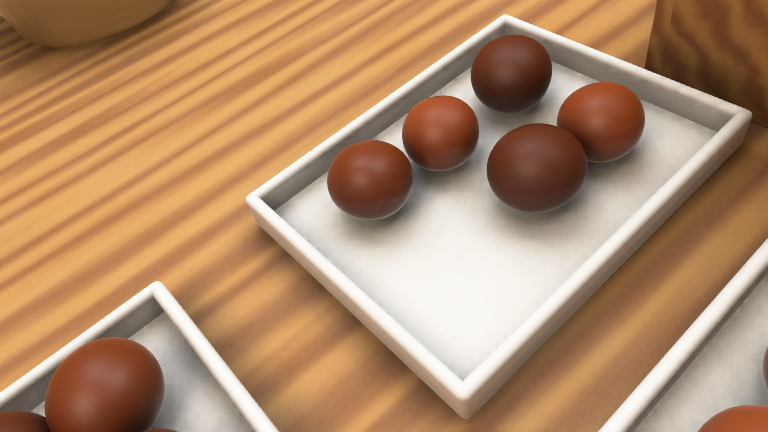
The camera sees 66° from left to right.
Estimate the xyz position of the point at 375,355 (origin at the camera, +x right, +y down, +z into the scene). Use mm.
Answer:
(-3, 54, 233)

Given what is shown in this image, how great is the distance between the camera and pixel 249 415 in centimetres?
20.4

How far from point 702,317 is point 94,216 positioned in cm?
28.4

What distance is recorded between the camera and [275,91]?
0.356 meters

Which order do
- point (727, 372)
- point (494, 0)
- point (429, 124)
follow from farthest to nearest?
point (494, 0) → point (429, 124) → point (727, 372)

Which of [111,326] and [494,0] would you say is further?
[494,0]

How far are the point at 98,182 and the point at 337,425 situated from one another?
0.204 meters

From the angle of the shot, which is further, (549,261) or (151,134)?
(151,134)

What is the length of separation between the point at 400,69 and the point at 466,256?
0.146 meters

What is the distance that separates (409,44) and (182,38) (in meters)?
0.166

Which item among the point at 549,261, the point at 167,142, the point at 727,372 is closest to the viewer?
the point at 727,372

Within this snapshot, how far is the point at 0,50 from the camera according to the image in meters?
0.451

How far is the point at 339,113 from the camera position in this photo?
0.333m

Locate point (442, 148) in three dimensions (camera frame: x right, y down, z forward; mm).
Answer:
(26, -30, 261)

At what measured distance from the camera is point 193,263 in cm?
28.0

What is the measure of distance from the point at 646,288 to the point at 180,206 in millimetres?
222

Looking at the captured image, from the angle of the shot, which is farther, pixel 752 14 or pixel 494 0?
pixel 494 0

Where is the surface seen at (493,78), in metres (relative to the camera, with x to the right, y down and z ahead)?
(0.051, -0.064, 0.278)

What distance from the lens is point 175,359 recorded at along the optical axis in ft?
0.788

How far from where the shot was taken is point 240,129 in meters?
0.339

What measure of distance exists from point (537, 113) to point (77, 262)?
239 mm

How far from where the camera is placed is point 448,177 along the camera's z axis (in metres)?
0.279

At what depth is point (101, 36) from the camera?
1.401 feet
